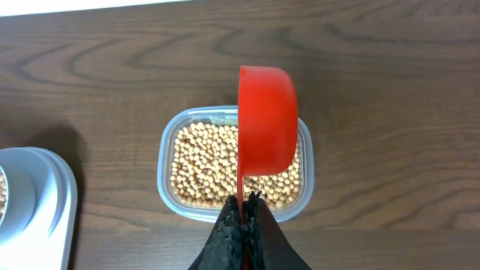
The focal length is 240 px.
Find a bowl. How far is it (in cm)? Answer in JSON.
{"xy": [20, 191], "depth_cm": 26.8}
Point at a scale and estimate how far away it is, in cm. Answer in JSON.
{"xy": [37, 250], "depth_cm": 29.2}
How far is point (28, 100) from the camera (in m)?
0.374
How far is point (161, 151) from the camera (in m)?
0.259
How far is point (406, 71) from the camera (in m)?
0.333
